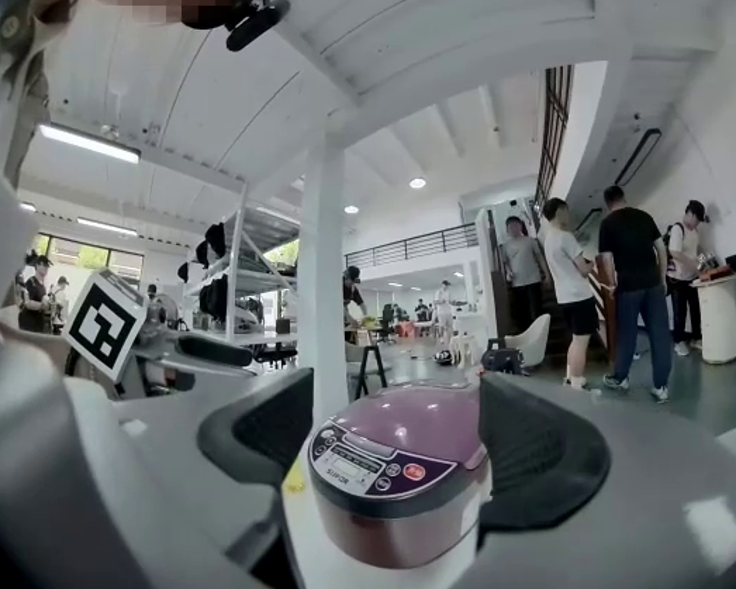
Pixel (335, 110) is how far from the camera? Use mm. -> 1445 millimeters
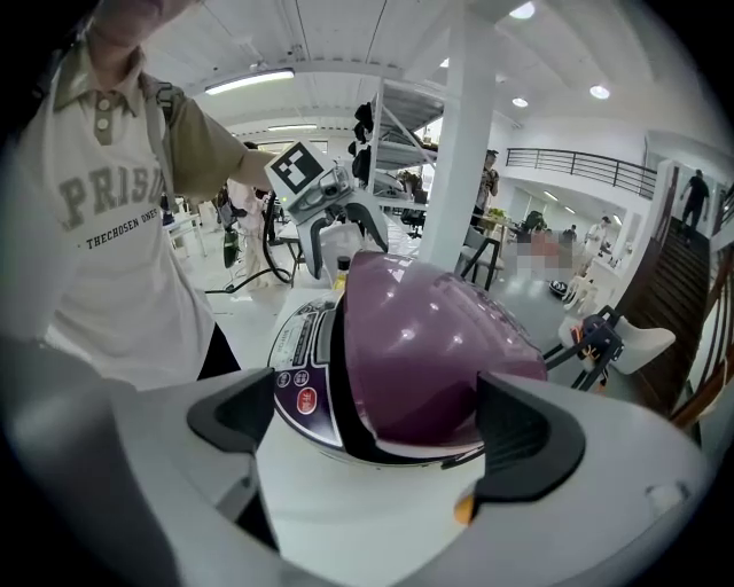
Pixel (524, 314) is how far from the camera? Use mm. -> 1455 millimeters
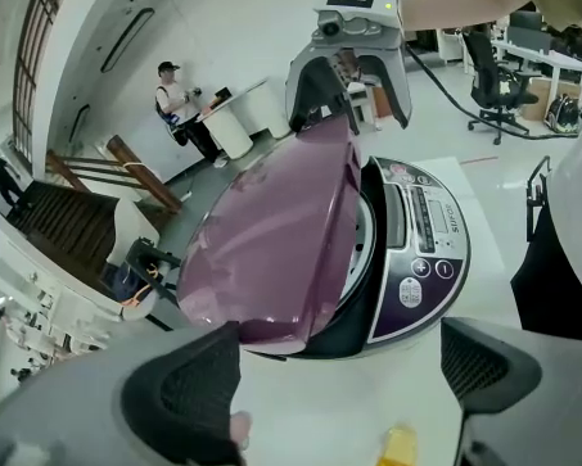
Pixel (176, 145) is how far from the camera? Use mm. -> 3216 millimeters
